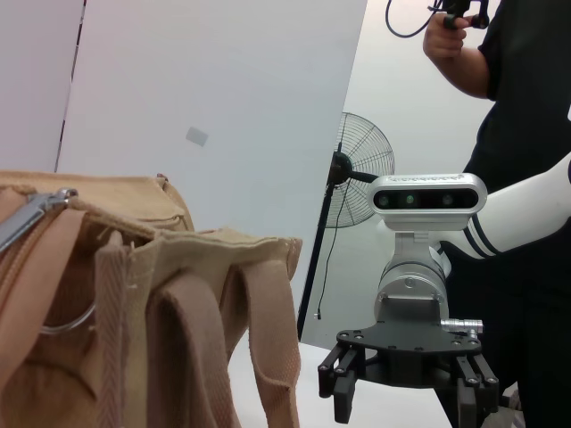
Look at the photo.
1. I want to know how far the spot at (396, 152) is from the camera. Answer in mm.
2459 mm, roughly.
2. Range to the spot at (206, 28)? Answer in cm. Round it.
The depth is 81 cm.
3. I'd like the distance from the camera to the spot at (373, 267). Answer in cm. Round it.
It's 245 cm away.
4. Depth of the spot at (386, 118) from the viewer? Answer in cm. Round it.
About 246 cm.
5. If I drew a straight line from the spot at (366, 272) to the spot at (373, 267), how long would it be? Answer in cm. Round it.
~4 cm
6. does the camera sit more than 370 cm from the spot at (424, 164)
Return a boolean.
false
